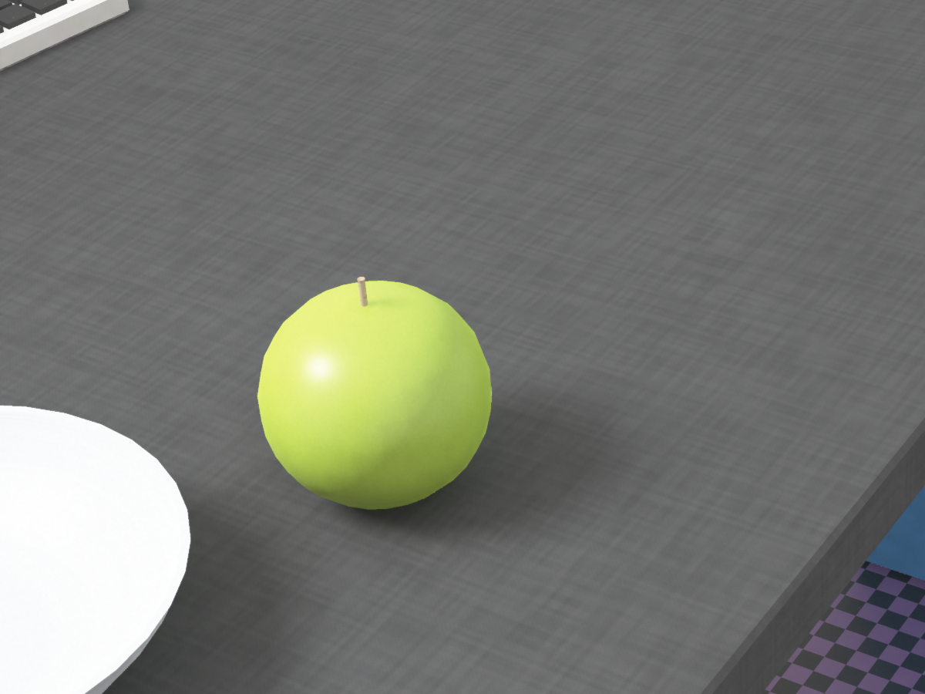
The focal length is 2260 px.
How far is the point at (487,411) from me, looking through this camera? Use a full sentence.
Judging by eye, the point at (487,411) is 759 millimetres from the camera.
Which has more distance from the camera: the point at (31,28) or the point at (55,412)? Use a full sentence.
Of the two, the point at (55,412) and the point at (31,28), the farther is the point at (31,28).
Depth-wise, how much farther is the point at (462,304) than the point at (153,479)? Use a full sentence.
In this image, the point at (462,304) is behind the point at (153,479) by roughly 137 millimetres.
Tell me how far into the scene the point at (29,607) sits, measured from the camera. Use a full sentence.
The point at (29,607) has a depth from the camera of 739 millimetres.
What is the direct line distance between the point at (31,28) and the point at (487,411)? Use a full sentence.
The segment joining the point at (31,28) and the point at (487,411) has a length of 425 millimetres.
